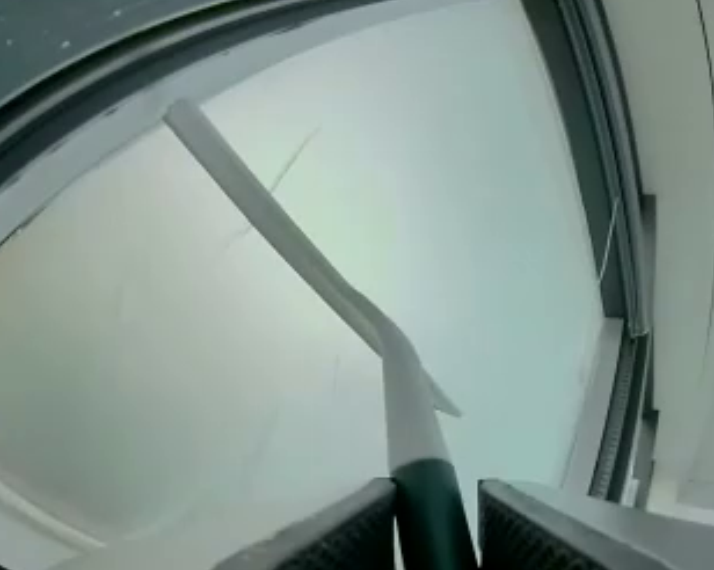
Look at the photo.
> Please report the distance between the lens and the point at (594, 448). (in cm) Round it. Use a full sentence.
The point at (594, 448) has a depth from the camera of 55 centimeters.
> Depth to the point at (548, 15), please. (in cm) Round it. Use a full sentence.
In this image, the depth of the point at (548, 15) is roughly 43 centimeters.
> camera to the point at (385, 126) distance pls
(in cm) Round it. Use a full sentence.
Looking through the camera, the point at (385, 126) is about 28 centimeters away.
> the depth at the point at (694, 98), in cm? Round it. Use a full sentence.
The point at (694, 98) is at a depth of 78 centimeters.
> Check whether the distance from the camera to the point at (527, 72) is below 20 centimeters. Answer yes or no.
No
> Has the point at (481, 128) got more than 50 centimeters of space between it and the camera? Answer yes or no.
No
